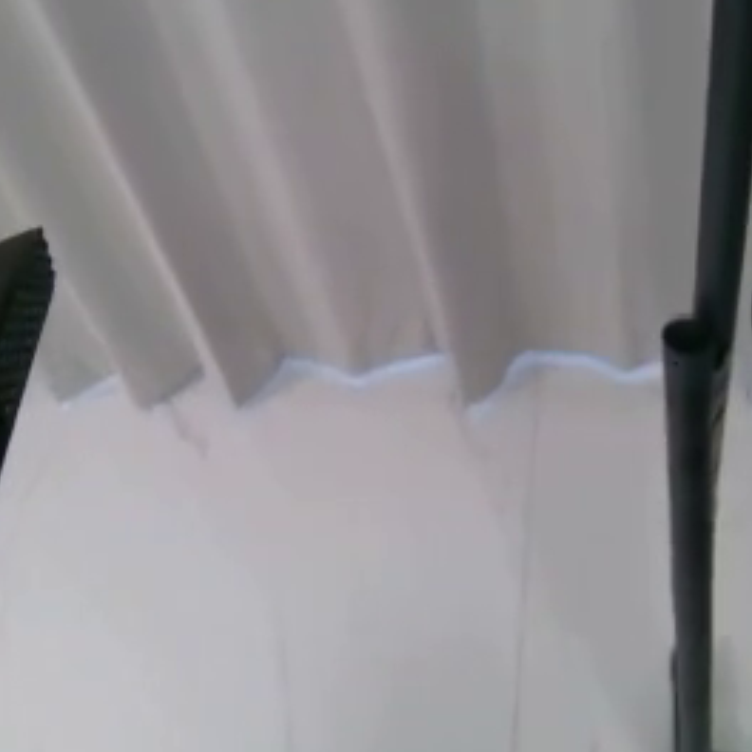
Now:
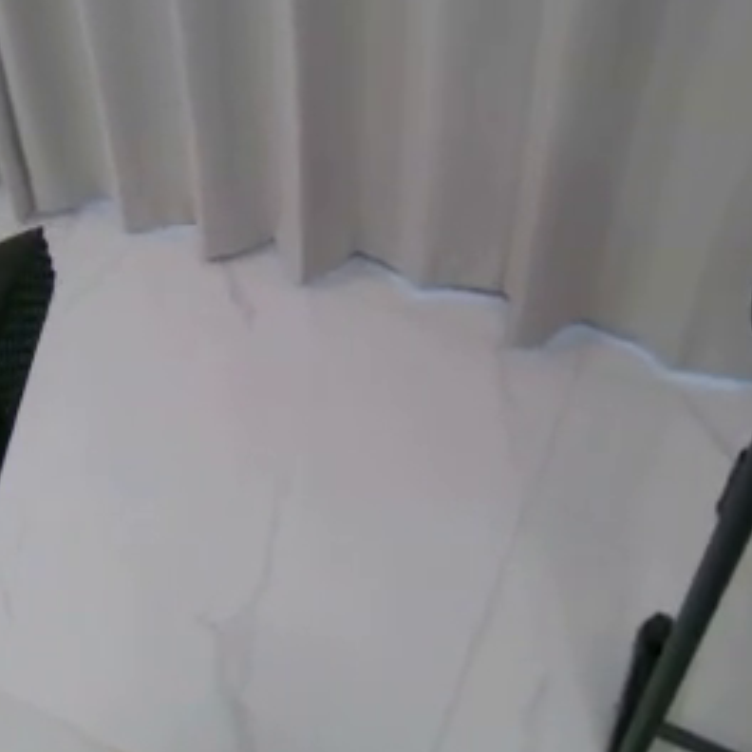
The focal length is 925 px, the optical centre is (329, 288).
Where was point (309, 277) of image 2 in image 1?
[243, 393]
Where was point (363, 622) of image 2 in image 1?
[394, 748]
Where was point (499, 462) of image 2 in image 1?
[485, 527]
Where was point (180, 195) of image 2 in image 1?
[92, 348]
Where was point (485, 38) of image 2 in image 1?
[326, 125]
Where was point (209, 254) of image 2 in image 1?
[142, 399]
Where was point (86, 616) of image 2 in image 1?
out of view
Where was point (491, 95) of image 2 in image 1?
[353, 174]
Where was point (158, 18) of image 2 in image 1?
[9, 199]
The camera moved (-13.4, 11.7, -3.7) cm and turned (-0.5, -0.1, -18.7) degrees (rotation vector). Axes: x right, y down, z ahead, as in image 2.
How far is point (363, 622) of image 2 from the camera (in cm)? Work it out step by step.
Match in image 1: (394, 748)
Lens distortion: small
Without the rotation = (394, 748) rotated by (0.5, 0.1, 18.7) degrees = (246, 735)
Parallax in x = 246 − 363 = -117 px
Pixels from centre = 246 − 329 = -83 px
Depth = (focal length × move right − pixels from centre × move ahead) ÷ parallax = (925 × (-13.4) − (-83) × (-3.7)) ÷ (-117) = (-12395 − 307.1) ÷ (-117) = -12702.1 ÷ (-117) = 108.6 cm
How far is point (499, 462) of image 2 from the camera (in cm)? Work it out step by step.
Match in image 1: (485, 527)
Lens distortion: small
Without the rotation = (485, 527) rotated by (0.5, 0.1, 18.7) degrees = (403, 556)
Parallax in x = 403 − 499 = -96 px
Pixels from centre = 403 − 329 = 74 px
Depth = (focal length × move right − pixels from centre × move ahead) ÷ parallax = (925 × (-13.4) − 74 × (-3.7)) ÷ (-96) = (-12395 − (-273.8)) ÷ (-96) = -12121.2 ÷ (-96) = 126.3 cm
